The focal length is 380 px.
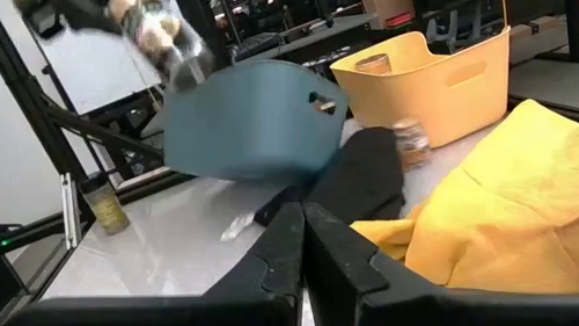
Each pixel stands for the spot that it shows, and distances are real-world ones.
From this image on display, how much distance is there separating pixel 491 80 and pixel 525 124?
0.110 metres

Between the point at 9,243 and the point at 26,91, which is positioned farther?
the point at 9,243

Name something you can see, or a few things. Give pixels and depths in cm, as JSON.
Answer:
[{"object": "small jar", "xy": [410, 142], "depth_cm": 49.3}, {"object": "table", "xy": [153, 255], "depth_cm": 52.0}, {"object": "blue bin", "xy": [240, 118], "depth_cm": 40.8}]

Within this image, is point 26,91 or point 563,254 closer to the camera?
point 563,254

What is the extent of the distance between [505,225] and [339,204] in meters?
0.174

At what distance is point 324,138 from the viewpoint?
48.0cm

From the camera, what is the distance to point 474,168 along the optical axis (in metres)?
0.362

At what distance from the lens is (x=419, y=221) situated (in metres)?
0.309

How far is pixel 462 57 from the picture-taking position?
1.593ft

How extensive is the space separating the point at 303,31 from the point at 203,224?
2.711 ft

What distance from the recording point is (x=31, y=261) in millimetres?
2786

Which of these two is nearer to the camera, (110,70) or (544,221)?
(544,221)

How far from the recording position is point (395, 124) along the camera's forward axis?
0.511 meters

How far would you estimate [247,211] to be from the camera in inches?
21.42

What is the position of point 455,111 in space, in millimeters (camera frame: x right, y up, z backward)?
(221, 69, -510)

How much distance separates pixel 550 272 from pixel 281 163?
0.854 ft

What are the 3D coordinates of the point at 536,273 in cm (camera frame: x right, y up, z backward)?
(16.9, -7.5, -26.6)

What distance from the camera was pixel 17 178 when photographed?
266.4cm
